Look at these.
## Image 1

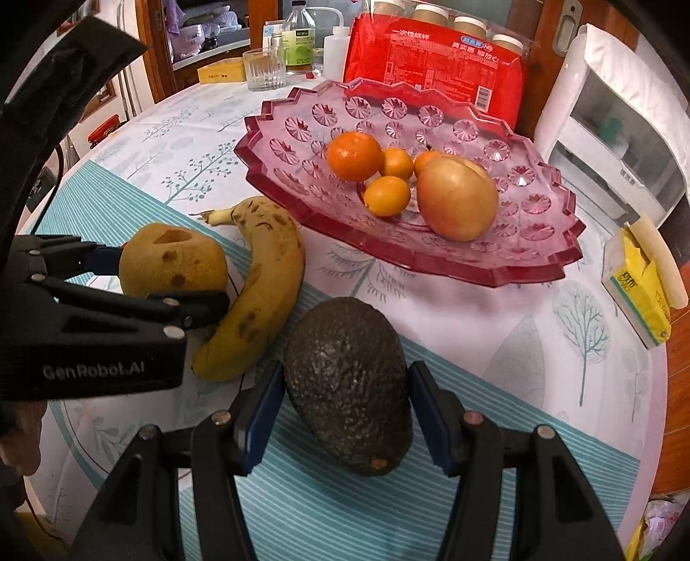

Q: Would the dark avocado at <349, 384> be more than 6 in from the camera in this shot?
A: no
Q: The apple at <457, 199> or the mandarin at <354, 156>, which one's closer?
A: the apple
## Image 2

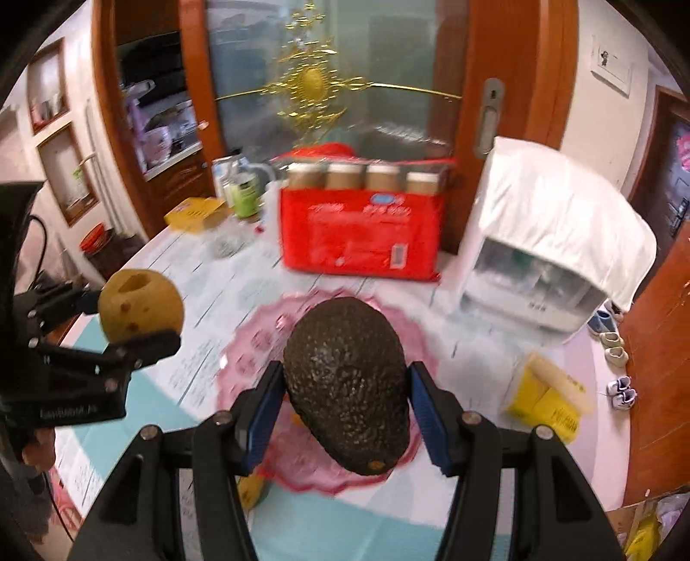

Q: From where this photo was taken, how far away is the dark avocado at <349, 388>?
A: around 3.7 in
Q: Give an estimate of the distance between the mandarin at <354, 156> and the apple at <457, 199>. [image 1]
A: around 3.4 in
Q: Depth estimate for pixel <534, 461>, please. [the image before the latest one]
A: around 2.0 in
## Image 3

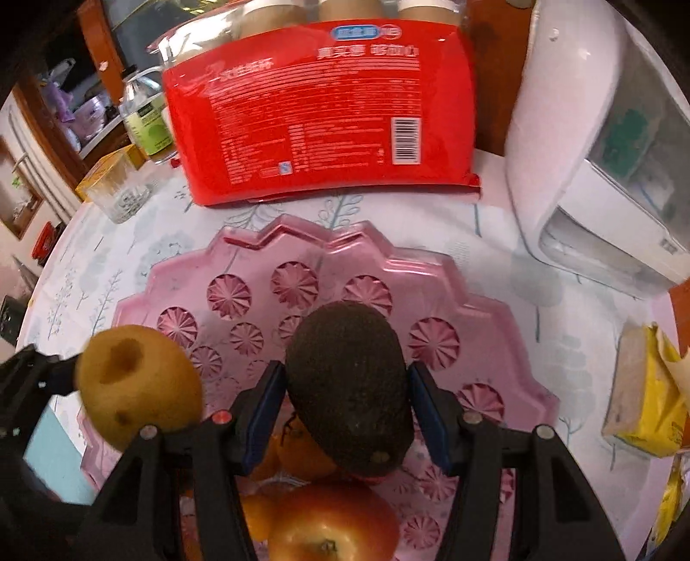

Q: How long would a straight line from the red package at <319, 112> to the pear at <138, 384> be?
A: around 8.1 in
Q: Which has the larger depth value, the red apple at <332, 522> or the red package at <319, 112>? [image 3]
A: the red package
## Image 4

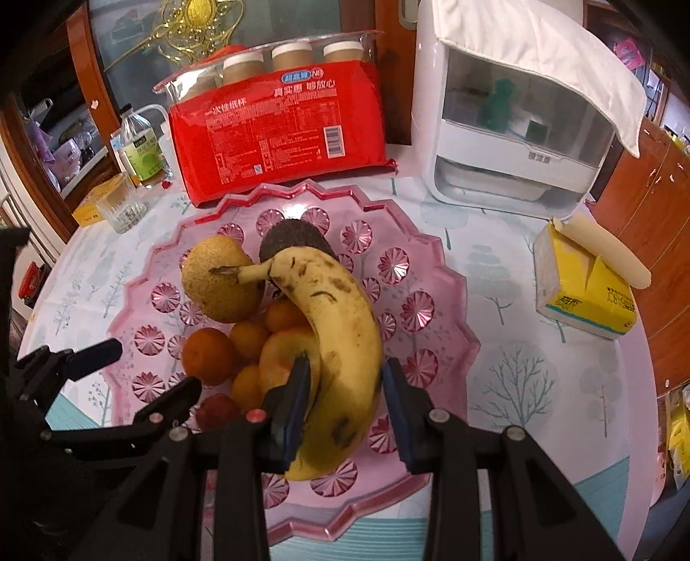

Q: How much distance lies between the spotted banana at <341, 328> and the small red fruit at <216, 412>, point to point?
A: around 4.2 in
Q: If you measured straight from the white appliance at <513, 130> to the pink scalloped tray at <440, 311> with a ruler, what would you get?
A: around 8.7 in
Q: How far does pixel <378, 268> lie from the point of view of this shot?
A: around 8.4 in
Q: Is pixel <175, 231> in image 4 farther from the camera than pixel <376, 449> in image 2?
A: yes
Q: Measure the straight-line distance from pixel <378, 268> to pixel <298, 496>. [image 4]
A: around 6.9 in
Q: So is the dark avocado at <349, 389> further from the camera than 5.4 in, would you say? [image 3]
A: no
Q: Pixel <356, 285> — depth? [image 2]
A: around 19.1 in
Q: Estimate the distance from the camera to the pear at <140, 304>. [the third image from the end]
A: around 4.9 in
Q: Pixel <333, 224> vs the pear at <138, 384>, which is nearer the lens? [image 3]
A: the pear at <138, 384>
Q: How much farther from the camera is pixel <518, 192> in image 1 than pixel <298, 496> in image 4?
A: 3.2 in
